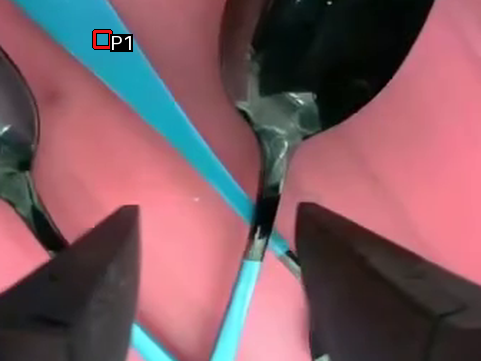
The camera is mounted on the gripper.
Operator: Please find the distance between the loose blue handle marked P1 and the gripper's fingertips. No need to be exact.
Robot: The straight-line distance between the gripper tips and the loose blue handle marked P1 is 5 cm.
